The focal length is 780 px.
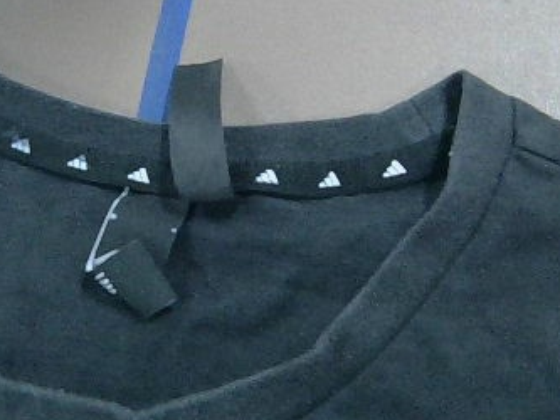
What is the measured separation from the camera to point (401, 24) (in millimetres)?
253

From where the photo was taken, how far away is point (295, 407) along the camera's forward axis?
20.8 centimetres

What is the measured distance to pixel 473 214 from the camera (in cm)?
22.3

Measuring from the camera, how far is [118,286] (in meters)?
0.215

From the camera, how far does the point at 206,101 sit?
23.3 cm

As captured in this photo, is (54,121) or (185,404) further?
(54,121)

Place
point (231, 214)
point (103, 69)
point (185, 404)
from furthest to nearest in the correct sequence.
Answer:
1. point (103, 69)
2. point (231, 214)
3. point (185, 404)

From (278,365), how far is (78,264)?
0.065 m

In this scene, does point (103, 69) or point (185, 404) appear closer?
point (185, 404)

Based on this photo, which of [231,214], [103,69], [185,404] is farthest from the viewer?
[103,69]

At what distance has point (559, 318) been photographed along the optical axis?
0.218 metres

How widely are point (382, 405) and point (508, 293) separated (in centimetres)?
4.7

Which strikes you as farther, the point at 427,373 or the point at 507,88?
the point at 507,88

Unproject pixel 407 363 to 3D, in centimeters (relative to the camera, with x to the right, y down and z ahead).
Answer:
(3.4, 4.1, 21.3)

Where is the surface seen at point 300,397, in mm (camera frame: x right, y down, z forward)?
(5, 50, 209)

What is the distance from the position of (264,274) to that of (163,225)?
0.033 metres

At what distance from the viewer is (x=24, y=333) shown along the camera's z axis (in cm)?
21.9

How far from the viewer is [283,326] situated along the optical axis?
0.219 metres

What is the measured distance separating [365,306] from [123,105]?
100 mm

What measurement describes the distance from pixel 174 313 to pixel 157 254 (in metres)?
0.018

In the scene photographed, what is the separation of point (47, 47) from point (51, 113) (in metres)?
0.027

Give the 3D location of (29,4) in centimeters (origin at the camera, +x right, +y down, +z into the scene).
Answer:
(-8.5, -7.0, 25.9)

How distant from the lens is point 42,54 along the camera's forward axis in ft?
0.829
